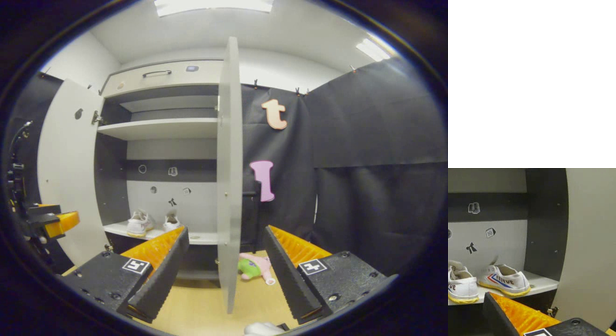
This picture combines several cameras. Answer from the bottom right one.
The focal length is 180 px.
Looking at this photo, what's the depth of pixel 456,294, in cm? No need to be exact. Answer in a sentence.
The camera is separated from pixel 456,294 by 36 cm.
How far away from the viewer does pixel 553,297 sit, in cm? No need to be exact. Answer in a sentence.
The distance from the camera to pixel 553,297 is 56 cm.
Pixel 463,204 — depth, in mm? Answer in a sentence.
The z-distance from the camera to pixel 463,204 is 557 mm.
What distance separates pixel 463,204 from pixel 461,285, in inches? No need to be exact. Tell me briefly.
Straight-line distance, pixel 463,204 to pixel 461,285: 14 in.
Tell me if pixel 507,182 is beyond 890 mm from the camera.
No.
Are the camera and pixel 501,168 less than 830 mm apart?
Yes.
